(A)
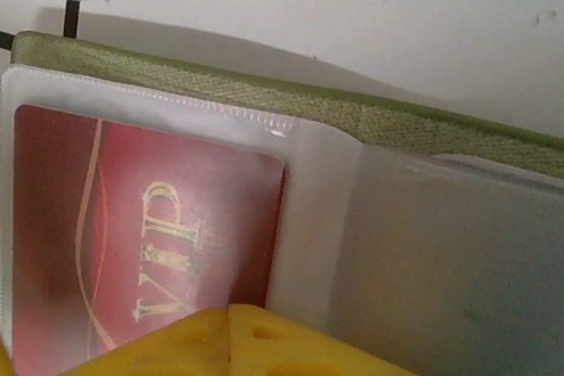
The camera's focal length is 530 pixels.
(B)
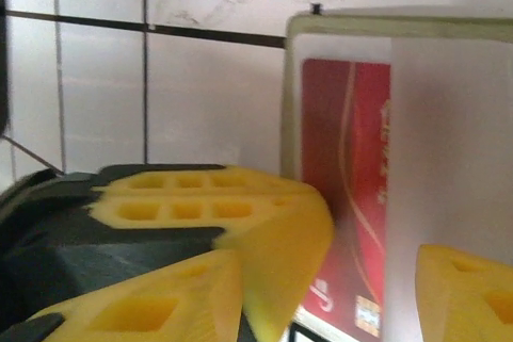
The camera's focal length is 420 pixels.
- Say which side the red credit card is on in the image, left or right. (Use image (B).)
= right
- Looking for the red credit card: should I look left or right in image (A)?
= left
